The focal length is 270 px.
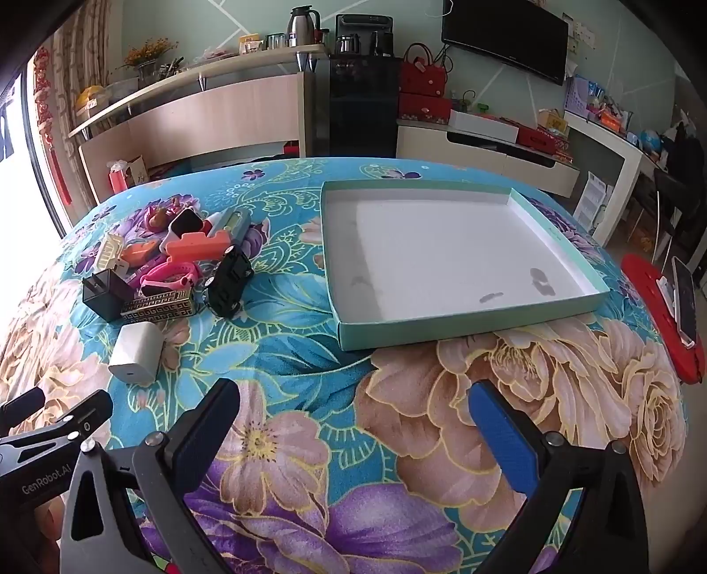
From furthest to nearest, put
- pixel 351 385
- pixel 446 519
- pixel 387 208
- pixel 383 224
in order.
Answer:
pixel 387 208
pixel 383 224
pixel 351 385
pixel 446 519

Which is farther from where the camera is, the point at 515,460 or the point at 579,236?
the point at 579,236

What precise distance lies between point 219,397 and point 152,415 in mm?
116

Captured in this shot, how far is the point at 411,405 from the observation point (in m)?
0.16

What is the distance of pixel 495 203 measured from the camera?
0.36 m

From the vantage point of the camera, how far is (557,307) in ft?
0.62

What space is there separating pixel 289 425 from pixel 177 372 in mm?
98

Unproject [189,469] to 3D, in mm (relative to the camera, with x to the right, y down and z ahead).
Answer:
(-50, 51, 61)

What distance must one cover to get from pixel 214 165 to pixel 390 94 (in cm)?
121.4

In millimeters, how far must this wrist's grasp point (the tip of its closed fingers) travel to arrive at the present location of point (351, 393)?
45

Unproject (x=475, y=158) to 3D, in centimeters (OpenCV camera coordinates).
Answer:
(67.3, -79.8, 122.0)

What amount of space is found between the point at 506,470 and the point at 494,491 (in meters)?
0.08

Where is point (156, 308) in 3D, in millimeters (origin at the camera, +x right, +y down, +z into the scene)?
(-173, 4, 194)

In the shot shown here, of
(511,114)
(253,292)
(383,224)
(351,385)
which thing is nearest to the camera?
(351,385)

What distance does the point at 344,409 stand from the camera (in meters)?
0.16

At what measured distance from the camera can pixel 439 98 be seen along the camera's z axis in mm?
1116

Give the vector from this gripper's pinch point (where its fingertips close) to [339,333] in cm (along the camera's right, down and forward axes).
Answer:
(-1.0, -1.7, 4.8)

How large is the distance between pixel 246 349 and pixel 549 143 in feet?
6.54

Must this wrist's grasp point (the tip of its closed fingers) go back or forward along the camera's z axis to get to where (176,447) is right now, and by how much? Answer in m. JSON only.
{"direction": "back", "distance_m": 0.070}

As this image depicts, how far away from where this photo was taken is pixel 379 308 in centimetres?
21.6

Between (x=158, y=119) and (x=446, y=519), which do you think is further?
(x=158, y=119)

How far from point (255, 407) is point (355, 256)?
0.17 metres

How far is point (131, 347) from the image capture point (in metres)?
0.15

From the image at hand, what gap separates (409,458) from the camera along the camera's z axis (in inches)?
5.47

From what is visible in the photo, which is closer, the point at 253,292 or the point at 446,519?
the point at 446,519

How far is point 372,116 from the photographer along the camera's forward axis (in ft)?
3.47

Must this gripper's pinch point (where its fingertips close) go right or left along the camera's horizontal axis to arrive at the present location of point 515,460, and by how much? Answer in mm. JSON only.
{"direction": "right", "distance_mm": 51}
